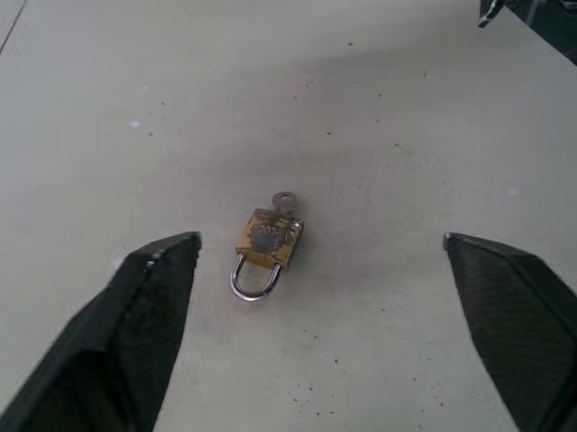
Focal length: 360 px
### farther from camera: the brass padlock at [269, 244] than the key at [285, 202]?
No.

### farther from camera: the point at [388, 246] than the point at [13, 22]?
No.

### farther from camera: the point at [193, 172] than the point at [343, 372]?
Yes.

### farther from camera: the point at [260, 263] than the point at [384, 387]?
Yes.

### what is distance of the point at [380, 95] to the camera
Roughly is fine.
212 millimetres.

